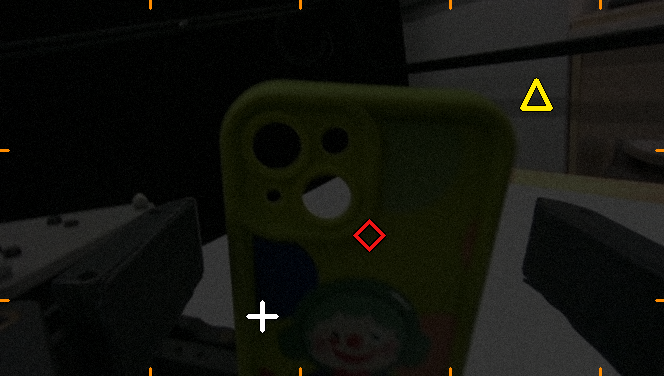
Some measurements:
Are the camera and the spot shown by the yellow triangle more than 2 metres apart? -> No
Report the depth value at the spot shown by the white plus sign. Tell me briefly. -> Somewhere near 0.092 metres.
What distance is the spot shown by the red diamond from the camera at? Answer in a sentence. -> The camera is 0.081 metres from the spot shown by the red diamond.
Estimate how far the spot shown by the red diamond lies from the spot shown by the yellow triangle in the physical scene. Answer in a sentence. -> My estimate is 1.531 metres.
